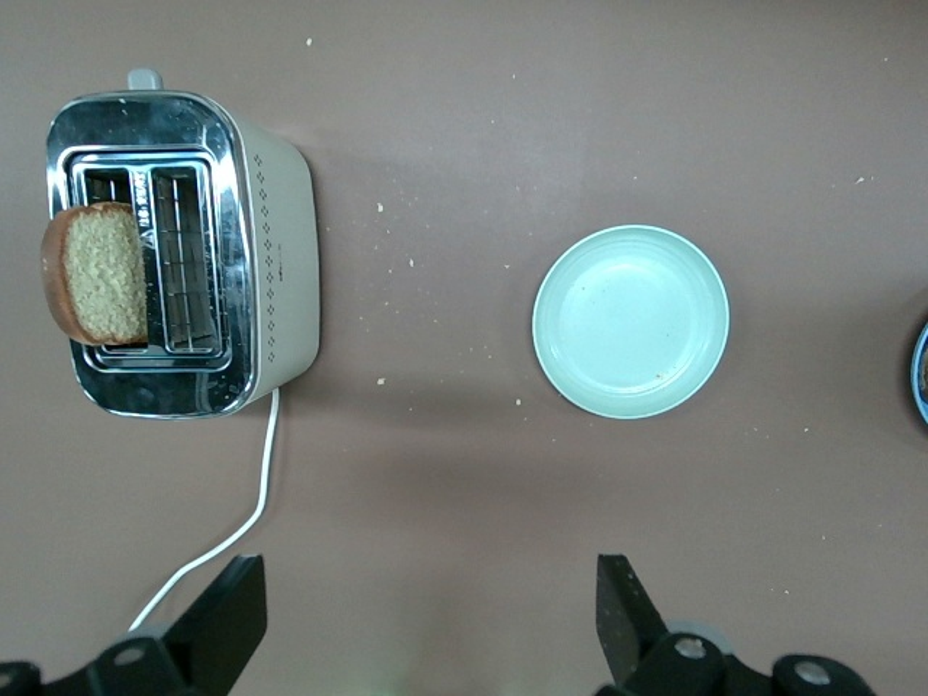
Input: What lateral offset separates the toaster at (274, 263) from the gripper's fingertips? [m] Number only. Positive means right.
Output: -0.150
Input: In this picture, how far from the camera is the toaster at (274, 263)? [m] Number only.
Output: 0.462
Input: In the wrist cam, what up/down offset separates the end effector's pointing axis from the toaster at (274, 263)? [m] Number only. Use signs: + is down.
Output: -0.111
